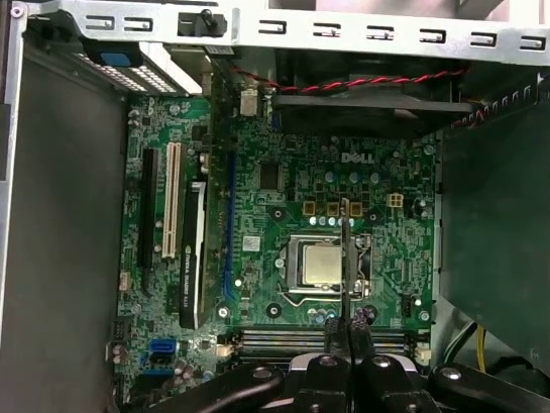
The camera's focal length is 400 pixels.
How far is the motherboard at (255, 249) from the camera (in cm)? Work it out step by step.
Actual size ≈ 24.3 cm
Endpoints: (122, 246), (432, 253)
Size in the image = √((432 − 122)² + (253 − 246)²) = 310 px
Depth = focal length × actual size / size in the image = 400 × 24.3 / 310 = 31.4 cm
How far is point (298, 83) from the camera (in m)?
0.179
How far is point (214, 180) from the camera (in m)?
0.251
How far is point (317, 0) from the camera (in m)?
0.331
